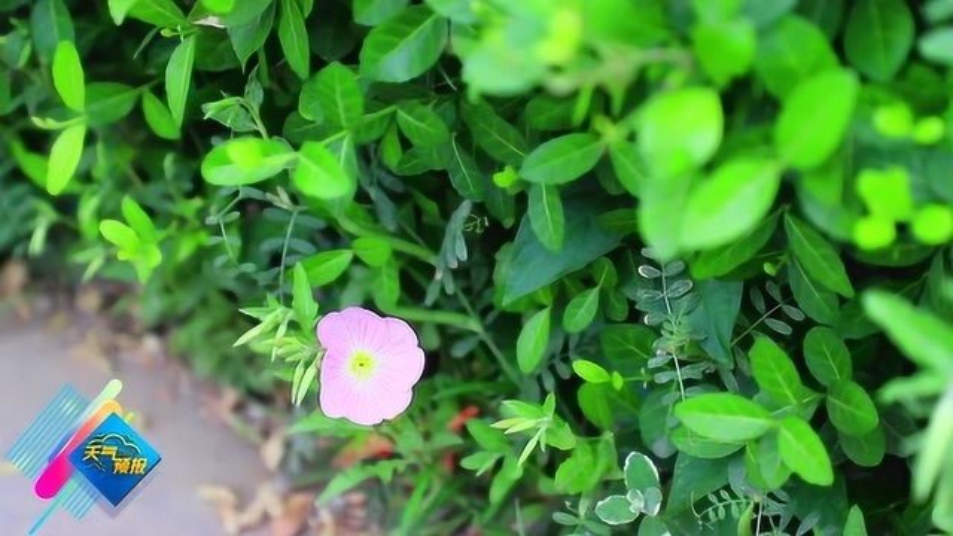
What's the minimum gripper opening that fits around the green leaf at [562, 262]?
About 1.2 inches.
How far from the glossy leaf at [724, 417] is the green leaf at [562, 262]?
About 4.2 inches.
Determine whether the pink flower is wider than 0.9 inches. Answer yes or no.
Yes.
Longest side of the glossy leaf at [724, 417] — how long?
About 1.5 inches.
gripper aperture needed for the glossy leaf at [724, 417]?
About 0.7 inches.
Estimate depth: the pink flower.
About 29.6 inches.
